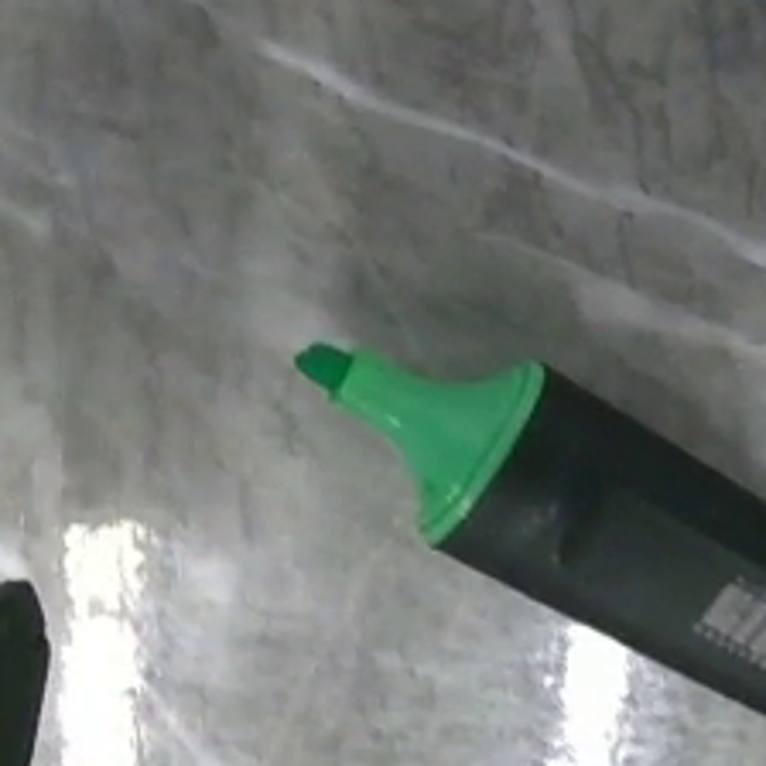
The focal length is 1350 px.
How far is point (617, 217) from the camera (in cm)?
17.0
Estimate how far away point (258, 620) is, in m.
0.188
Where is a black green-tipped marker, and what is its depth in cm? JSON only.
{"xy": [548, 487], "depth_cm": 16.5}
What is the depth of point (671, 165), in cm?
16.8
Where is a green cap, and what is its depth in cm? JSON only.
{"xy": [456, 432], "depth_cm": 16.4}
